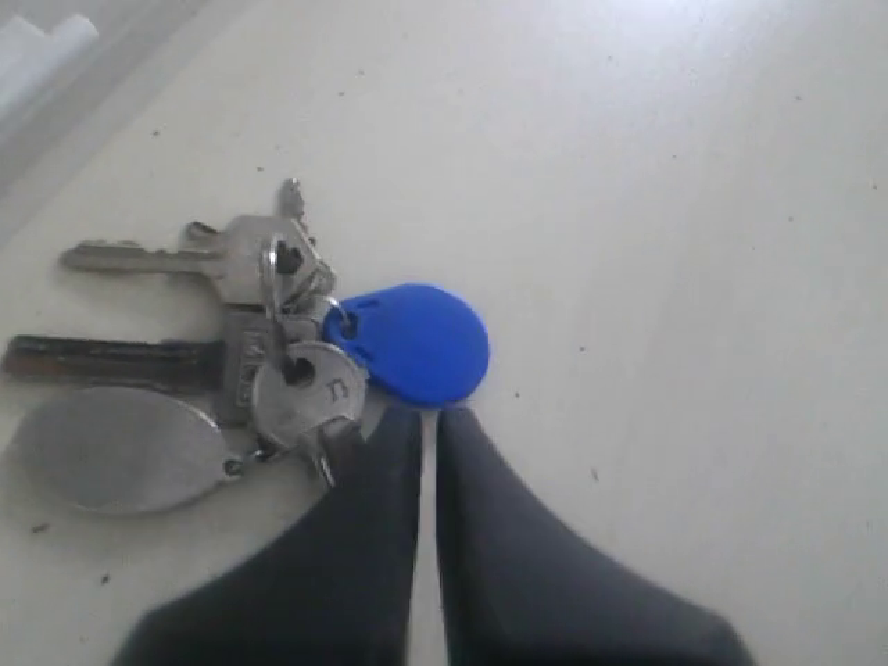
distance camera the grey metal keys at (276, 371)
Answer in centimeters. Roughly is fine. 14
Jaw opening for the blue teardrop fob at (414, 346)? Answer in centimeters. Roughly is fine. 3
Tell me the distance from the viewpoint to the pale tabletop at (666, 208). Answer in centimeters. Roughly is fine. 19
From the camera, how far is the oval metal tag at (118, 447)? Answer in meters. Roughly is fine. 0.14
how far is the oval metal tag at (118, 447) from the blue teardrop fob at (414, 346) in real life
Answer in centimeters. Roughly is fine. 6
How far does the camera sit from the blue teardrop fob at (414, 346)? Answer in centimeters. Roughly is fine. 16
